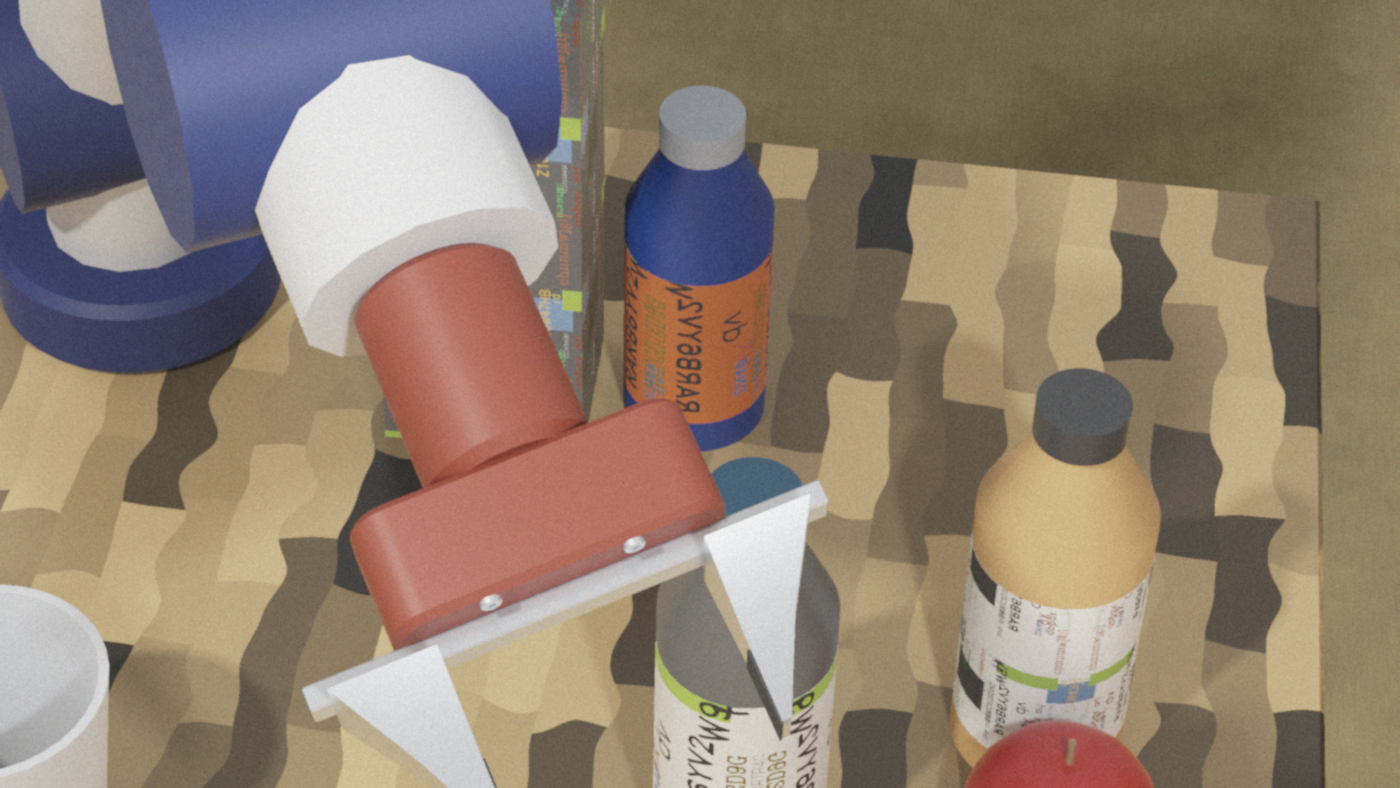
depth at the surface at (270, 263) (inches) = 48
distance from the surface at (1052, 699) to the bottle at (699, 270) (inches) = 8
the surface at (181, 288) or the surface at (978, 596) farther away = surface at (181, 288)
